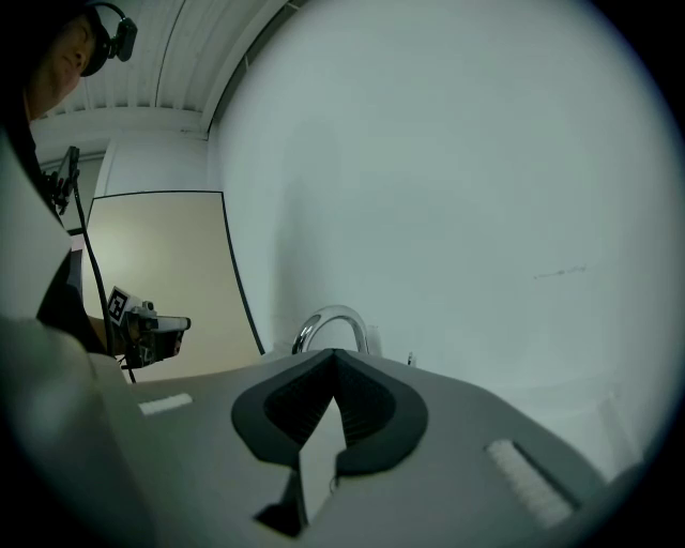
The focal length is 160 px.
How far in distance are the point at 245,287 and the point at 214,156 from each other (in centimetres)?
127.0

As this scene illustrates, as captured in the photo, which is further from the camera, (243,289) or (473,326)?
(243,289)

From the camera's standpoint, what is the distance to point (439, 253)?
9.84 inches

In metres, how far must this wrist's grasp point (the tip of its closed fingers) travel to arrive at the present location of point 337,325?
0.339

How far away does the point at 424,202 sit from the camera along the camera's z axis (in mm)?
251

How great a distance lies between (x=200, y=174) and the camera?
108.2cm

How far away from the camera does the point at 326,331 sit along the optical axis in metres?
0.464

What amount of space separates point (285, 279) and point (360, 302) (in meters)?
0.313

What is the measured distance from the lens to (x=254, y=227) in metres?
0.675

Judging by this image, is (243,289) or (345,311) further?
(243,289)

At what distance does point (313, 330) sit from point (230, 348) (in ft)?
2.682

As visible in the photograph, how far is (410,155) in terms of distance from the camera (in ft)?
0.807

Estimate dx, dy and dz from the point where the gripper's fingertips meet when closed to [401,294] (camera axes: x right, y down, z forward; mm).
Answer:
(130, -7, 198)

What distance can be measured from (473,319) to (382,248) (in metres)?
0.212

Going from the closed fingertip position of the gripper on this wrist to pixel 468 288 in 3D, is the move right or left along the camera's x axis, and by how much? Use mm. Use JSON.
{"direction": "right", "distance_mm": 221}

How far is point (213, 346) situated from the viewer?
0.677m

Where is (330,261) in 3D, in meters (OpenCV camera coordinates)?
(-0.023, -0.025, 0.413)

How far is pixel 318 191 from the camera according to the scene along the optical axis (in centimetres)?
39.9

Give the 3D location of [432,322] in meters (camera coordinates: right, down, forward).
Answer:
(0.176, 0.096, 0.272)

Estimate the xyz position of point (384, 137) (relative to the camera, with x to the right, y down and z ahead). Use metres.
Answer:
(0.092, -0.270, 0.266)

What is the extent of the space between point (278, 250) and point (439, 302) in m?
0.515

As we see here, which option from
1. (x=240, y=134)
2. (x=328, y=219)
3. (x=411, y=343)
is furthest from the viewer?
(x=240, y=134)

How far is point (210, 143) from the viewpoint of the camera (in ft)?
3.654

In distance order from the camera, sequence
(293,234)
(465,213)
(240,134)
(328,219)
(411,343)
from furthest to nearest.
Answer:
(240,134) → (293,234) → (328,219) → (411,343) → (465,213)

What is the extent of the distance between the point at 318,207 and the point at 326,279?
0.639 ft

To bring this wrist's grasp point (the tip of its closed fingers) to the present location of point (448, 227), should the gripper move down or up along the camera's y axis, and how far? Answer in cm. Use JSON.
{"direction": "up", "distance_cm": 12.6}

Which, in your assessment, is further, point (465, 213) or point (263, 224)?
point (263, 224)
